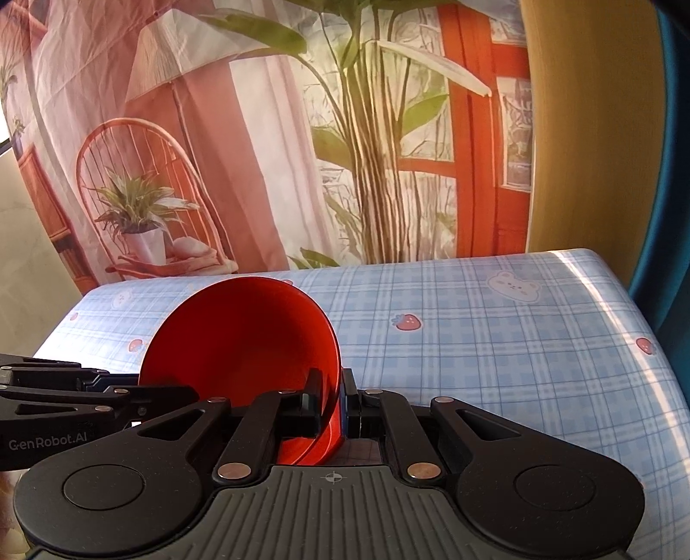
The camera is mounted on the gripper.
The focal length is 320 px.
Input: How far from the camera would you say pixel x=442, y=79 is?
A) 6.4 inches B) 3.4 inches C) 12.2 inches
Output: C) 12.2 inches
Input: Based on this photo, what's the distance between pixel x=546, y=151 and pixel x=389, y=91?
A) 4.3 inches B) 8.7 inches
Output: B) 8.7 inches
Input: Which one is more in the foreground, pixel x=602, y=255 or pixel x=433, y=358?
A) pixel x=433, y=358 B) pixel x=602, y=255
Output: A) pixel x=433, y=358
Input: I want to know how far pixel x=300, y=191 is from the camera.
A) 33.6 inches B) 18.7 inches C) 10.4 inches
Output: B) 18.7 inches
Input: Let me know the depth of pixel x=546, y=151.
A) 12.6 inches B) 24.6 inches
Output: A) 12.6 inches
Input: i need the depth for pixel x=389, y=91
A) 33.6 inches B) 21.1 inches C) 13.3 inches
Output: C) 13.3 inches
